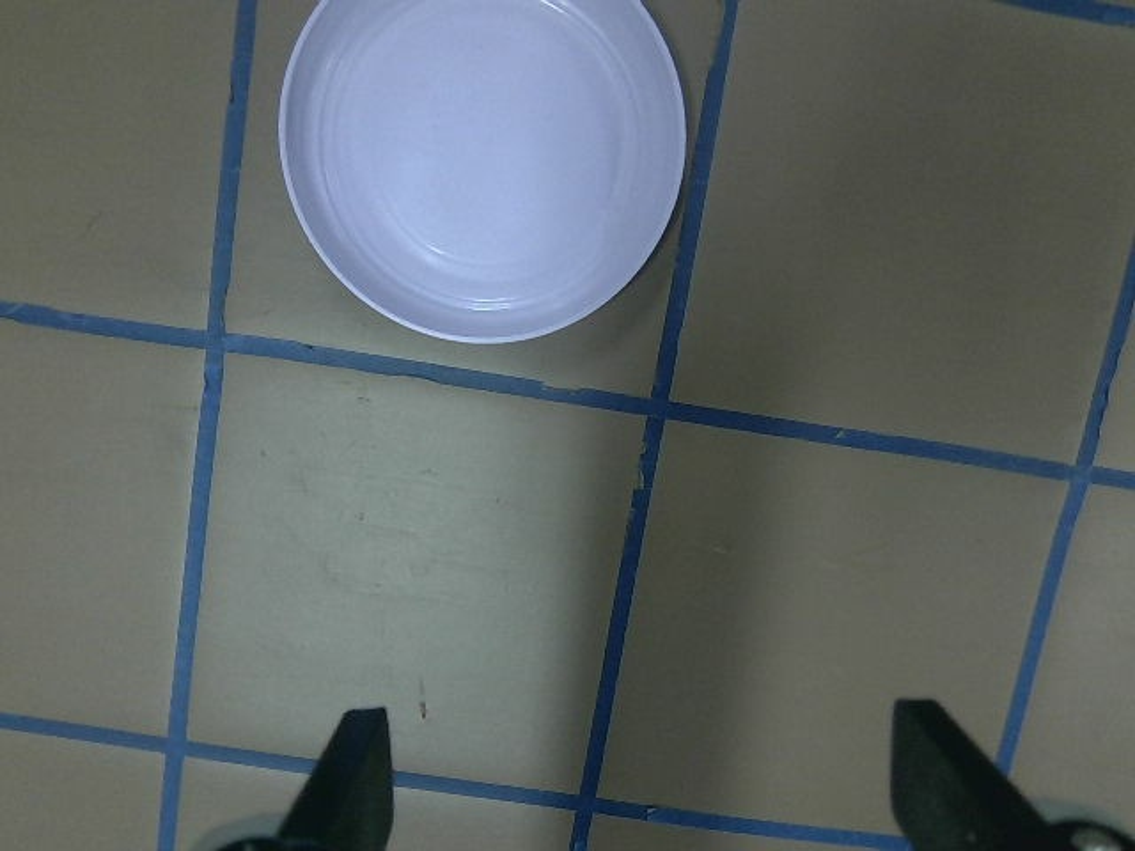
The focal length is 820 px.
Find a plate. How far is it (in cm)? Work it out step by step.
Location: (483, 151)
Endpoints: (284, 171), (681, 171)
Size in pixels = 681 - 284 = 397 px
Actual size ≈ 20.0 cm
Distance = focal length × actual size / size in pixels = 820 × 20.0 / 397 = 41.3 cm
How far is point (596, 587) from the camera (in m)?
0.472
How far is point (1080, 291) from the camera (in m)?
0.450
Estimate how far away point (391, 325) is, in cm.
44.8
